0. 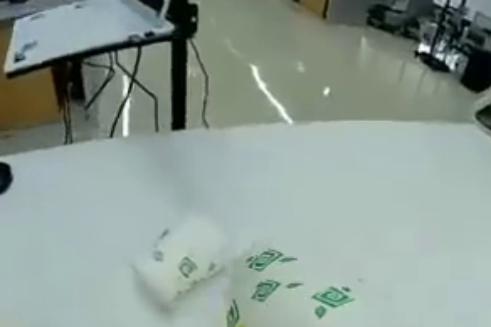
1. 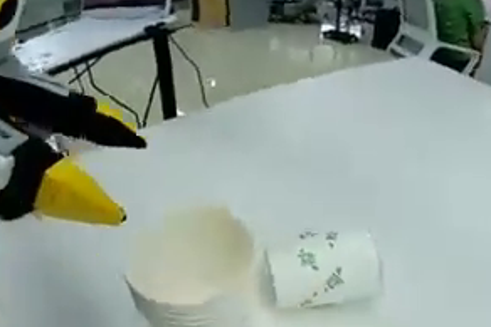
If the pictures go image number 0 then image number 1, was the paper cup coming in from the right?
no
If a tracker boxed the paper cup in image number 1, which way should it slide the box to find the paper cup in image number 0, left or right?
left
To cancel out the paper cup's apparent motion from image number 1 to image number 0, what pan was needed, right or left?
left
